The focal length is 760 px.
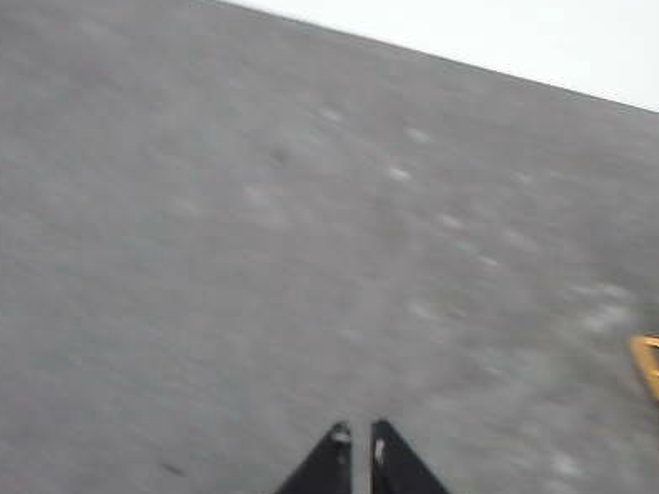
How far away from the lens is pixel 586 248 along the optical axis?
462 millimetres

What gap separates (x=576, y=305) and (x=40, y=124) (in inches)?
12.11

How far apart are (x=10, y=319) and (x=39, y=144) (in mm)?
141

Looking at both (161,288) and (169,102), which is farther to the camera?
(169,102)

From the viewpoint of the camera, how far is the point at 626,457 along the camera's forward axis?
31.3 centimetres

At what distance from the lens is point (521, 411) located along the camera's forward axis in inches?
12.66

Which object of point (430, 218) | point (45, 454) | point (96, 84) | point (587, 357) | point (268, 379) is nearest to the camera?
point (45, 454)

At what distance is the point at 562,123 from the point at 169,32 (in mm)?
334

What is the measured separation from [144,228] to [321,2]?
0.41 meters

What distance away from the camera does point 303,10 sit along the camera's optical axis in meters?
0.70

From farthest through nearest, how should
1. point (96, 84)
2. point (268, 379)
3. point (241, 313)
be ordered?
point (96, 84) → point (241, 313) → point (268, 379)

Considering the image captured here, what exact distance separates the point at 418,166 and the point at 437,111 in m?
0.11

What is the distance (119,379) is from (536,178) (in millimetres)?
350

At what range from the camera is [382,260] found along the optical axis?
0.39 meters

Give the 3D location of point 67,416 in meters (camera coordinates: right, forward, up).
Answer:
(-0.090, 0.264, -0.058)

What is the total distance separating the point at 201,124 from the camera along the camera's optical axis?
47.4 centimetres

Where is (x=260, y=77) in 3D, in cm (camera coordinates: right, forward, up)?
(-5.1, 56.4, 12.4)

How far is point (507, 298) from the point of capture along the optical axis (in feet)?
1.29

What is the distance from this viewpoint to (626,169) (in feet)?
1.96

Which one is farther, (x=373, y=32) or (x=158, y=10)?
(x=373, y=32)

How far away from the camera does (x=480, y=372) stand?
337 millimetres

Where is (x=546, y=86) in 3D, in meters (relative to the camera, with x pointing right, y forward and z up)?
(0.210, 0.731, 0.155)

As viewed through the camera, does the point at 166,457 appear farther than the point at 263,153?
No
